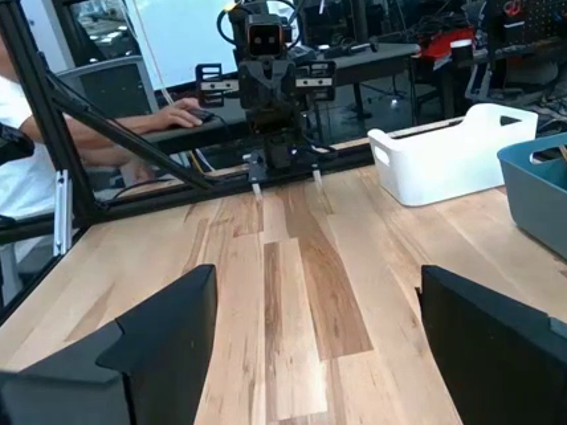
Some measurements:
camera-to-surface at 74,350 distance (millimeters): 64
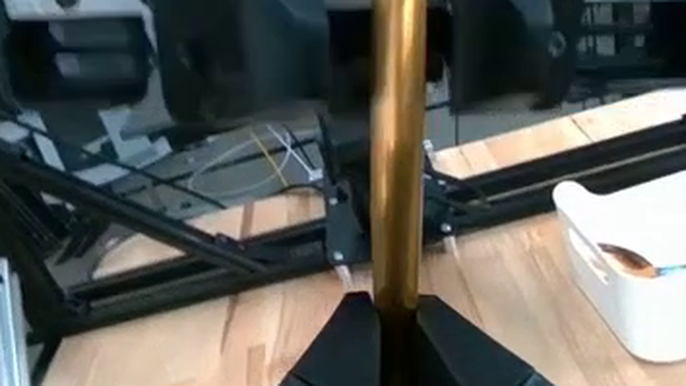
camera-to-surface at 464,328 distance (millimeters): 89
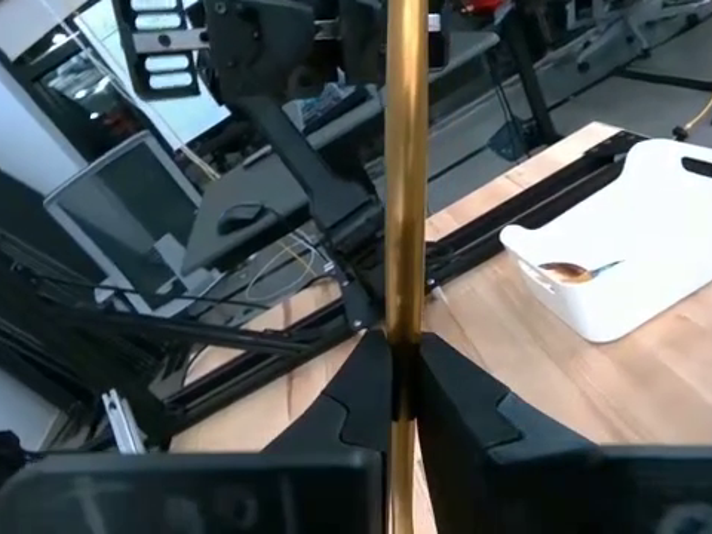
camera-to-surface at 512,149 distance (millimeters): 2618
